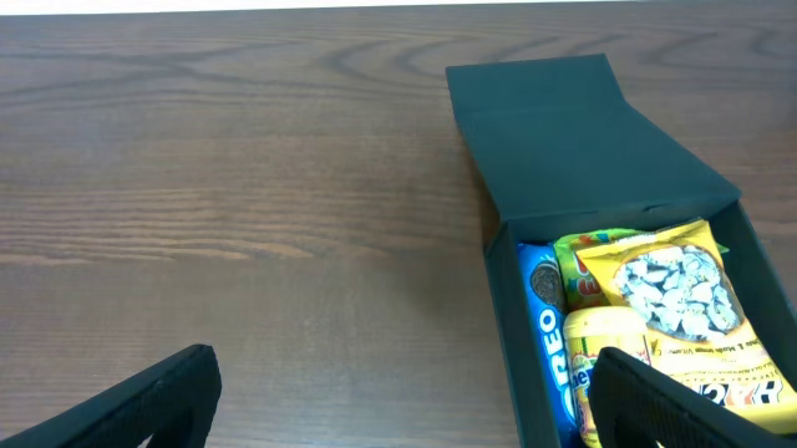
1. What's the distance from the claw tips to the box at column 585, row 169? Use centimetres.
approx. 33.1 cm
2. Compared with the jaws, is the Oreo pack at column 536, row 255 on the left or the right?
right
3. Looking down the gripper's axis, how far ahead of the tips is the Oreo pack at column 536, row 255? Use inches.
approx. 8.9 in
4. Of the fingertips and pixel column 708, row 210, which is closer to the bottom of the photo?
the fingertips
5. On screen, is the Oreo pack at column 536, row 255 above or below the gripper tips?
above
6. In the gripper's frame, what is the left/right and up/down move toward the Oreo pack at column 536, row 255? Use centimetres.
11.5 cm to the right, 10.3 cm down
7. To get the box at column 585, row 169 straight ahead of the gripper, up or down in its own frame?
down
